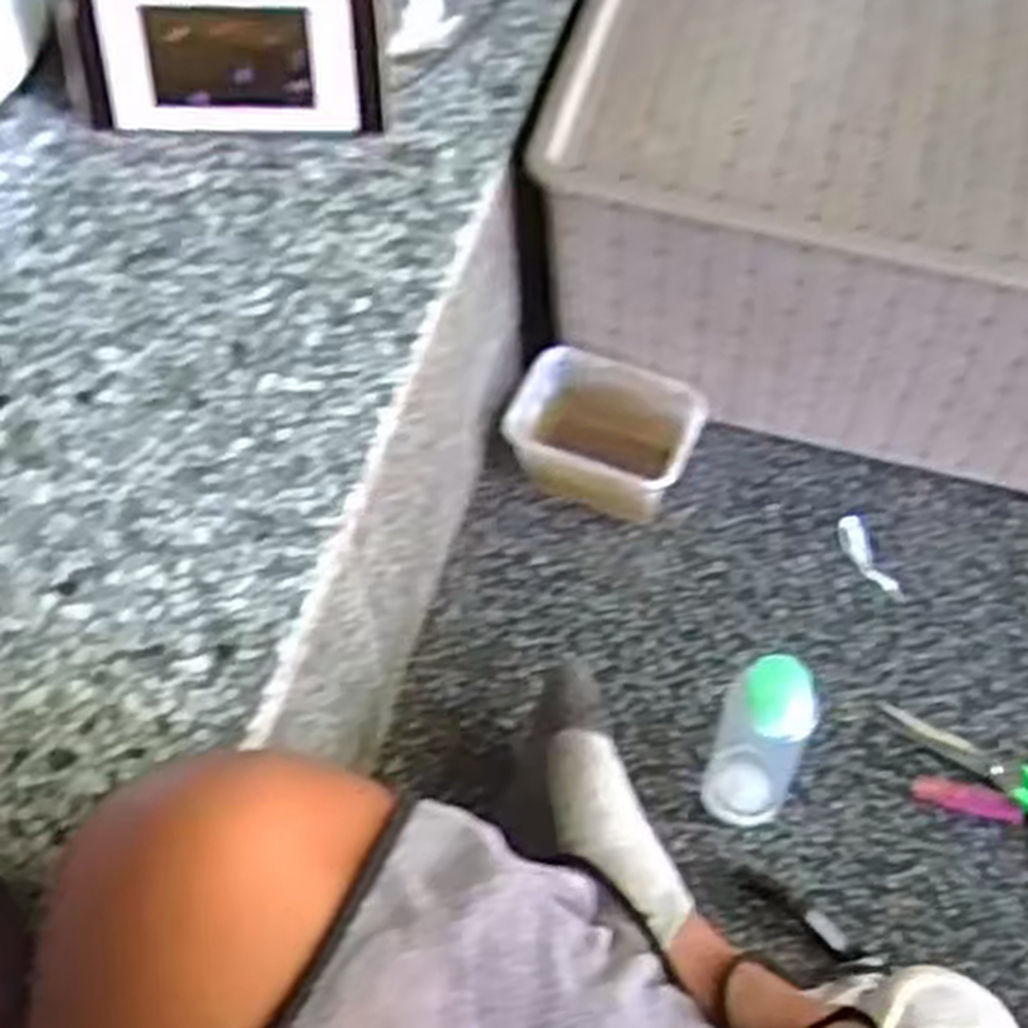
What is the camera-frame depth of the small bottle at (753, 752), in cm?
66.0
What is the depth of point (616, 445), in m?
0.767
